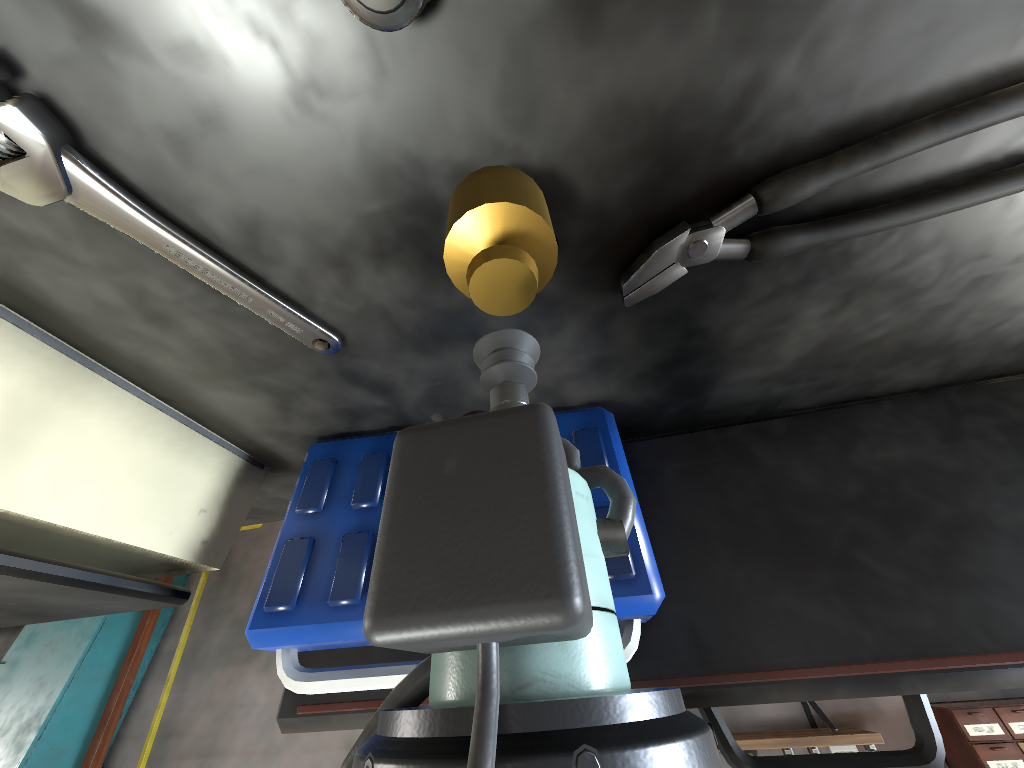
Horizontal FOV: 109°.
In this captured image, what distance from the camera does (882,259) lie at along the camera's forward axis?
0.239 meters

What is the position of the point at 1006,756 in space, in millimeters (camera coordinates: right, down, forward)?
(1351, 1017, 994)

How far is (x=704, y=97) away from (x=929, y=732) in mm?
414

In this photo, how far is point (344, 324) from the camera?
0.837 ft

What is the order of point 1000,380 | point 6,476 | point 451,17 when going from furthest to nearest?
1. point 1000,380
2. point 6,476
3. point 451,17

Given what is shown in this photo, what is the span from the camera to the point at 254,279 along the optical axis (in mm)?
221

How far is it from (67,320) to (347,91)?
0.823 feet

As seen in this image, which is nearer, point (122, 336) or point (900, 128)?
point (900, 128)

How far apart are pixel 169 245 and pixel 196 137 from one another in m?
0.061

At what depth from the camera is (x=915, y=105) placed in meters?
0.174

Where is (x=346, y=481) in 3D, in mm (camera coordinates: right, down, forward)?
(-146, 86, 320)

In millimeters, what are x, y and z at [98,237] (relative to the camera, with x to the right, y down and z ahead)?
(-227, -80, 200)

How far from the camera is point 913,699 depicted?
0.823 ft

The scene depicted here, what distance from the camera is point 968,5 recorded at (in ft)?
0.486

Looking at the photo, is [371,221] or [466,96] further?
[371,221]

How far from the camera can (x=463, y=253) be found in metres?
0.172

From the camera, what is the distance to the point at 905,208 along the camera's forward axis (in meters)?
0.201

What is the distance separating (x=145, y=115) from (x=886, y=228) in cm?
37.8

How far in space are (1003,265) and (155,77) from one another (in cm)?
49.5

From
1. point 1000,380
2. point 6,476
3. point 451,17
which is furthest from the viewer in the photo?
point 1000,380

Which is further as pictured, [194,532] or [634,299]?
[194,532]

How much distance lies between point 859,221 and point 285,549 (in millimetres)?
439

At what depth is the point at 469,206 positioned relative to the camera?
161 mm
